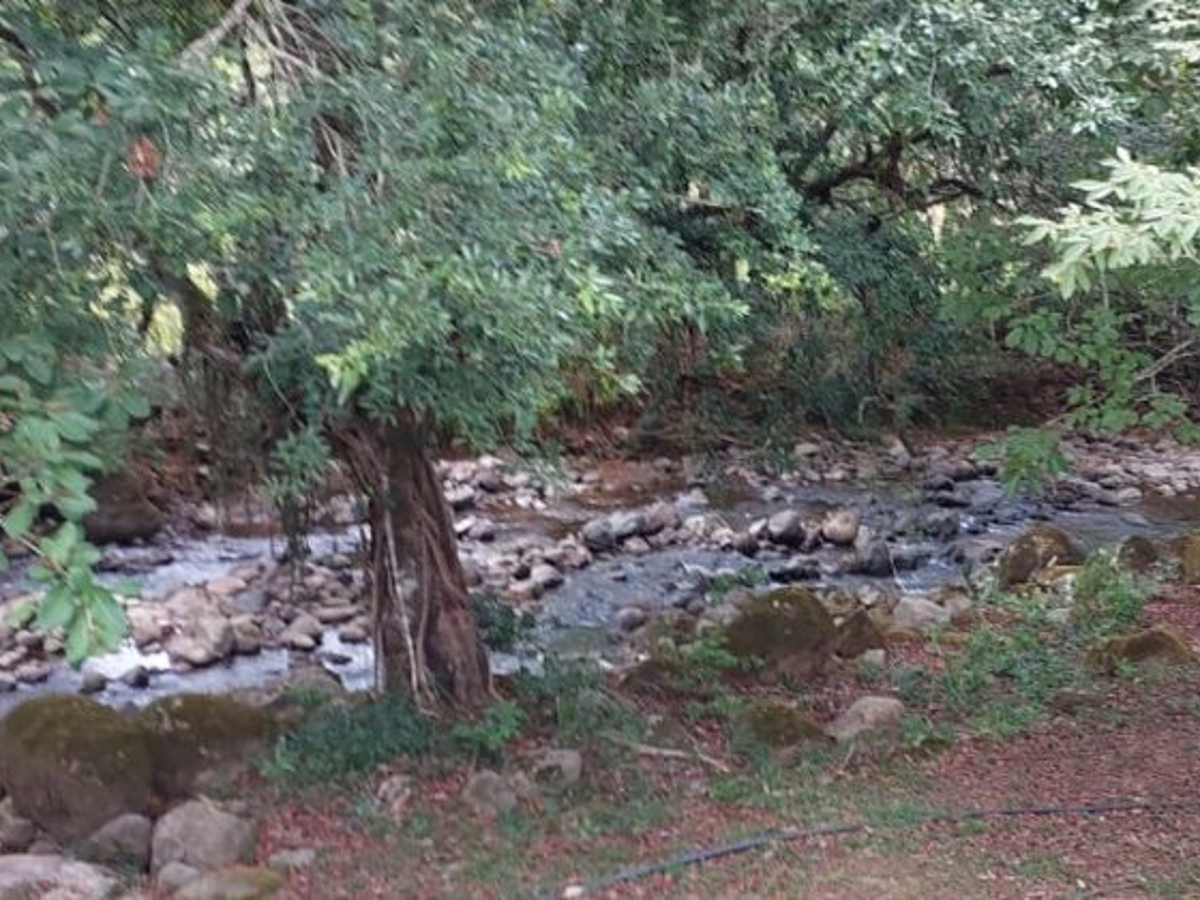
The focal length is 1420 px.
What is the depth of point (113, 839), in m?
5.930
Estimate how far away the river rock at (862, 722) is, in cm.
692.2
